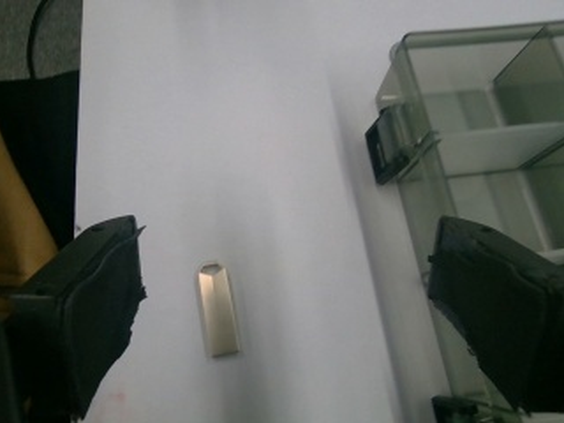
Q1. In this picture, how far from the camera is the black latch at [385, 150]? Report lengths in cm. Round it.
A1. 17 cm

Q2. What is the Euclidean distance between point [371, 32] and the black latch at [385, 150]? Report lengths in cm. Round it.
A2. 9 cm

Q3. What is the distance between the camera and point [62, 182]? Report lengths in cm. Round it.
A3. 23 cm

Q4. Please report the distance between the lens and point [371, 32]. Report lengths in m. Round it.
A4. 0.22 m

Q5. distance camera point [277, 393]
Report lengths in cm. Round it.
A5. 15 cm

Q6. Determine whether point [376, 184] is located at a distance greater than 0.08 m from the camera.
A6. yes

